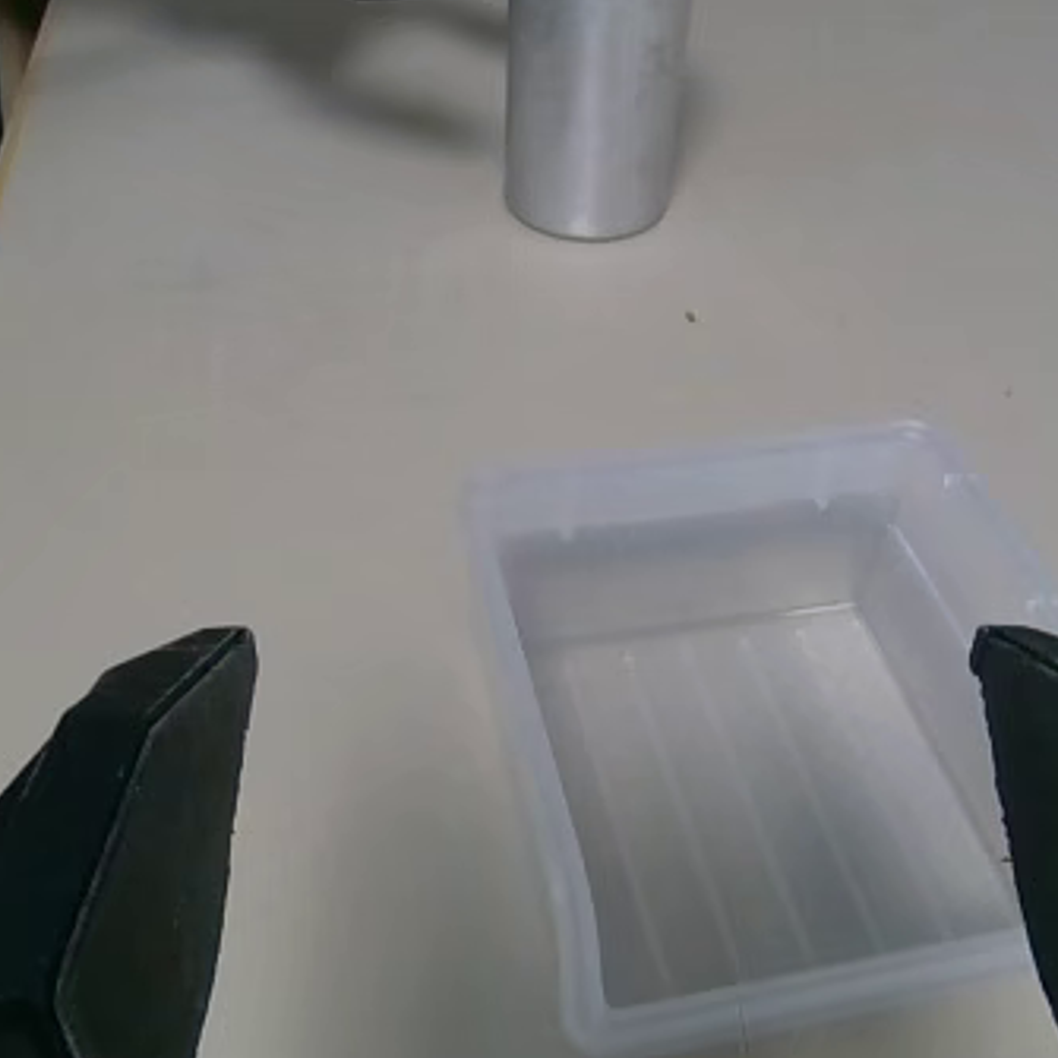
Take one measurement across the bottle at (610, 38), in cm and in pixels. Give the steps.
True span ~ 4.9 cm
Edges: (508, 33), (682, 43)
Span in the image = sqrt((682 - 508)**2 + (43 - 33)**2) = 174 px
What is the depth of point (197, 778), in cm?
10.6
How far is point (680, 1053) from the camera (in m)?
0.200
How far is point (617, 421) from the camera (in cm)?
31.6
